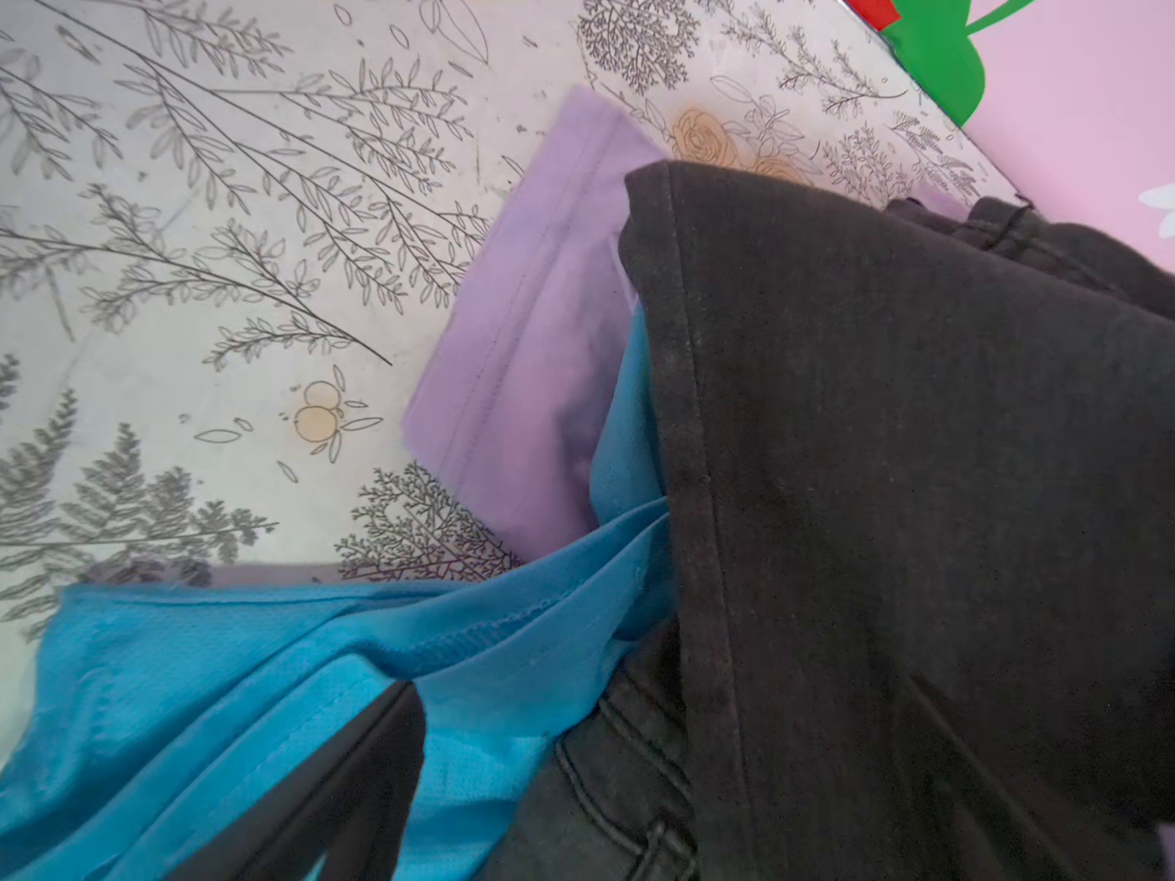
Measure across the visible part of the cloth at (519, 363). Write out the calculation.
Actual size ~ 14.8 cm
Edge pixels: (490, 528), (568, 95)
Apparent size = sqrt((568 - 490)**2 + (528 - 95)**2) = 440 px
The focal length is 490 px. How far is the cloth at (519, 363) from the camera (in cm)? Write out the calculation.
Distance = focal length * actual size / apparent size = 490 * 14.8 / 440 = 16.5 cm
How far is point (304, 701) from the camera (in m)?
0.123
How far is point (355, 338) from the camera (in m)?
0.148
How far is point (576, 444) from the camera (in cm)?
16.6
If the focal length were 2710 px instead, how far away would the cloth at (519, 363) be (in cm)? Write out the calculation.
Distance = focal length * actual size / apparent size = 2710 * 14.8 / 440 = 91.2 cm
